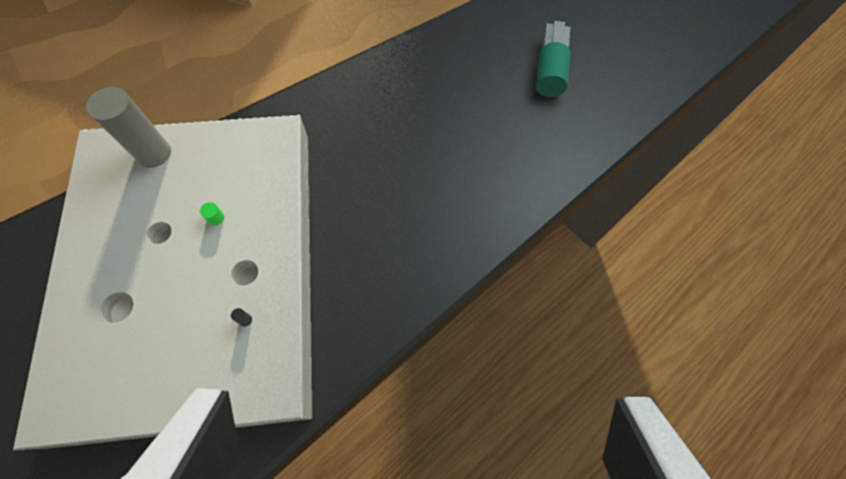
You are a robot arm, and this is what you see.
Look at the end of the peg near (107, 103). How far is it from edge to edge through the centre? ~14 millimetres
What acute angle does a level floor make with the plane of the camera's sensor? ~22 degrees
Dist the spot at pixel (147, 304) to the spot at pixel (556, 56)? ~201 millimetres
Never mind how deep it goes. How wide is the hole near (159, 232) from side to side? ~9 millimetres
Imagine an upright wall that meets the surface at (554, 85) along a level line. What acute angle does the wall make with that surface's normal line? ~90 degrees
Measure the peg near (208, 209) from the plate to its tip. ~7 millimetres
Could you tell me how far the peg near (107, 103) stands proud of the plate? ~31 millimetres
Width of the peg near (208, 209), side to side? ~7 millimetres
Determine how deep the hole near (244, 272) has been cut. ~8 millimetres
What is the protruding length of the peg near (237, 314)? ~8 millimetres
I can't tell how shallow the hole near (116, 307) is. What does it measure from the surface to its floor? ~6 millimetres
